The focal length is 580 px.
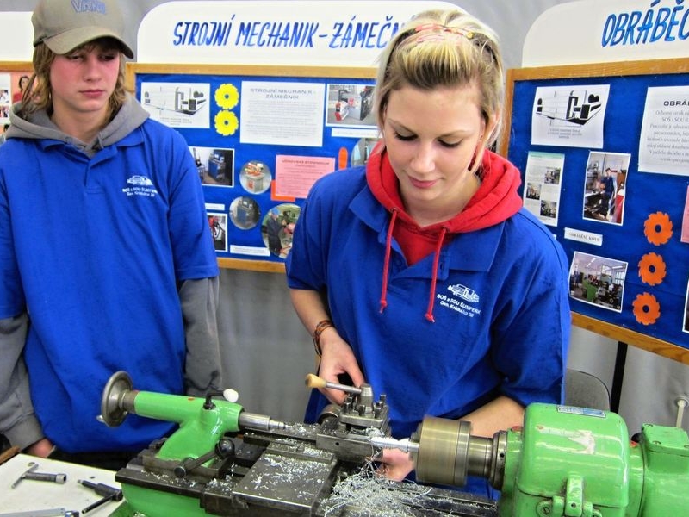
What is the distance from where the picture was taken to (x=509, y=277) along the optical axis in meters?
1.16

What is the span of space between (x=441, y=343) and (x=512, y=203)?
12.6 inches

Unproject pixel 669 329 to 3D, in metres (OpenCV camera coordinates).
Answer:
(0.91, 0.20, 1.63)

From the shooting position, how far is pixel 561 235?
6.18 ft

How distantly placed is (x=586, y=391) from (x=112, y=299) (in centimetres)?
137

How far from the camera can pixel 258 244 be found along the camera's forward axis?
2.45 metres

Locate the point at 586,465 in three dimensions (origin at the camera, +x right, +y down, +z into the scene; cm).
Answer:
(30, 26, 72)

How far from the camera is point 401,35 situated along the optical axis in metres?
1.14

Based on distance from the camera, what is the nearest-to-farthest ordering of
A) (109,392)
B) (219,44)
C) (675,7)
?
(109,392), (675,7), (219,44)

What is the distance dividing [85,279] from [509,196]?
110cm

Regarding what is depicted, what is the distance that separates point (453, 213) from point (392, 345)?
0.31 metres

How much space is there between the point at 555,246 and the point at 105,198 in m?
1.14

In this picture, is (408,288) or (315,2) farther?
(315,2)

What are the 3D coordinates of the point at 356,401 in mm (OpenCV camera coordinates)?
(21, 240, 976)

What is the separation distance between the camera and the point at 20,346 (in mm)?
1548

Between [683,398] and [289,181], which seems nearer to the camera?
[683,398]

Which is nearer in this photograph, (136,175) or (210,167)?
(136,175)

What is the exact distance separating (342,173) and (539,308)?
0.56 metres

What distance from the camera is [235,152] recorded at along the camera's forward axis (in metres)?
2.39

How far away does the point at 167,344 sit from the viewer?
164cm

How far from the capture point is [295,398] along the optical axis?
2.71 metres

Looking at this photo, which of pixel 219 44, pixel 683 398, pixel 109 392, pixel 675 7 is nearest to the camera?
pixel 109 392

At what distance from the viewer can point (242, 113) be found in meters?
2.35
